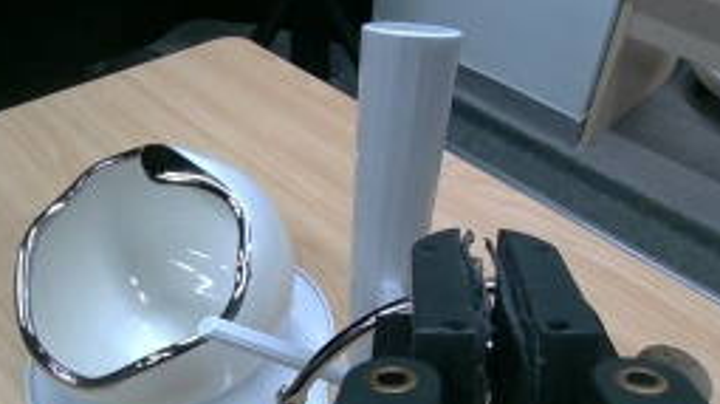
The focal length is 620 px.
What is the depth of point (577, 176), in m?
1.578
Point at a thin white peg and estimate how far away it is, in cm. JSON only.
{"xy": [255, 340], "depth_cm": 18.6}
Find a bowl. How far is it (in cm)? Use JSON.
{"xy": [151, 286], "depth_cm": 35.1}
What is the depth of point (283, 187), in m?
0.487
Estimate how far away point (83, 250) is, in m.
0.328
